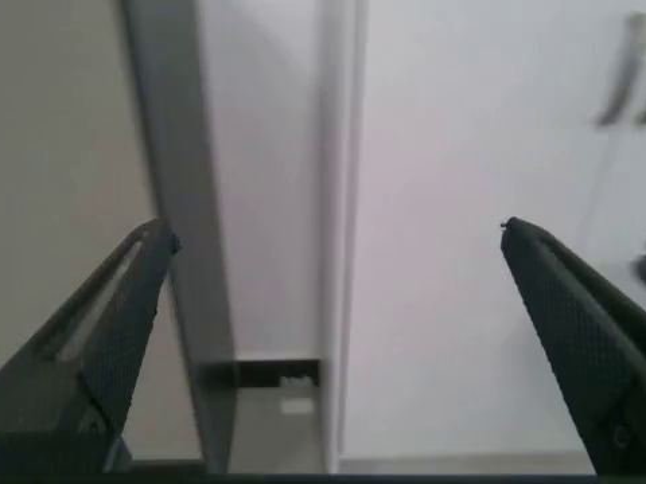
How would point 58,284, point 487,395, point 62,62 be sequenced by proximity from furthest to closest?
point 487,395 → point 58,284 → point 62,62

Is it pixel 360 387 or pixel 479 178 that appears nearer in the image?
pixel 479 178

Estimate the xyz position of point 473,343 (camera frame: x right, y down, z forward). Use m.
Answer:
(0.163, 0.111, 0.483)

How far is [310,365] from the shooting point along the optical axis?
81.4cm

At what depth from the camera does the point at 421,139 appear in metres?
0.37

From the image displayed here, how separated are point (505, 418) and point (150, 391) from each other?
428 mm

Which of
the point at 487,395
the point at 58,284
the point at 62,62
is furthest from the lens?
the point at 487,395

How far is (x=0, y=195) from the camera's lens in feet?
1.18

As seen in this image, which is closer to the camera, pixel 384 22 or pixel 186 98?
pixel 384 22

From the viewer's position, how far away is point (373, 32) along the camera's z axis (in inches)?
13.19

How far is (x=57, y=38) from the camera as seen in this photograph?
311mm

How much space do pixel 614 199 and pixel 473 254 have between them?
0.444 ft

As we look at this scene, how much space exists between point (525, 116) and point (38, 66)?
1.256 ft

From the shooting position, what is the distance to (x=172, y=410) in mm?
505

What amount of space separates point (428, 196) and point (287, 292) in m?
0.40

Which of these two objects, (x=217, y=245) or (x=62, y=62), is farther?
(x=217, y=245)

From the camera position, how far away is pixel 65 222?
378 mm

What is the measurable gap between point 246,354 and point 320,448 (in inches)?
8.24

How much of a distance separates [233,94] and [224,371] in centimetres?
40.8

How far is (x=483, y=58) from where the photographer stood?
0.35 meters

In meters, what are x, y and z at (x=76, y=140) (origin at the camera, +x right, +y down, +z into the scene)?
(-0.198, -0.081, 0.345)

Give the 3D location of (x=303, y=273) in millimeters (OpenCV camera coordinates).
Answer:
(-33, 53, 725)

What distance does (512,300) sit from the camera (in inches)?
18.04
